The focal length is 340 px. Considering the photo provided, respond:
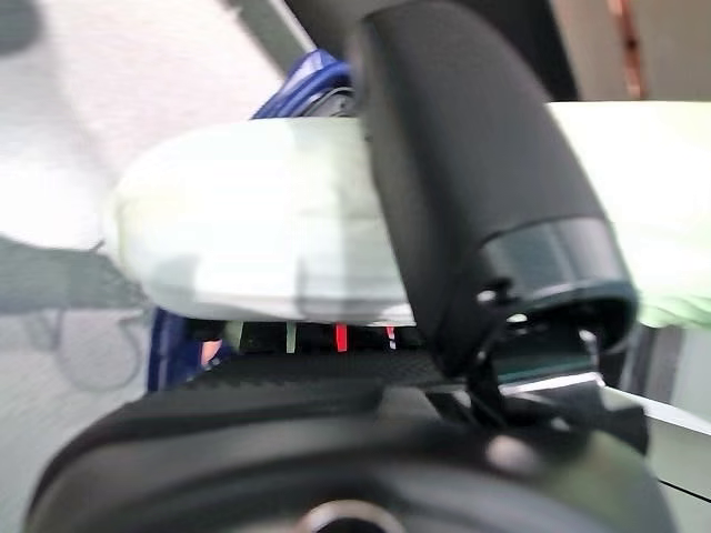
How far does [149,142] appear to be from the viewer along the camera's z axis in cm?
40.9

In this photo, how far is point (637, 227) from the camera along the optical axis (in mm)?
85

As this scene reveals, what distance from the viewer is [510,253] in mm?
47

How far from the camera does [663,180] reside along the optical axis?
87mm

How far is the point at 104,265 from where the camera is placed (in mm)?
398

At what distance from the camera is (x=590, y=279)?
0.046m

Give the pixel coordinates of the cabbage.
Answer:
(246, 233)

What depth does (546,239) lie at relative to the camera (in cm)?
4.7
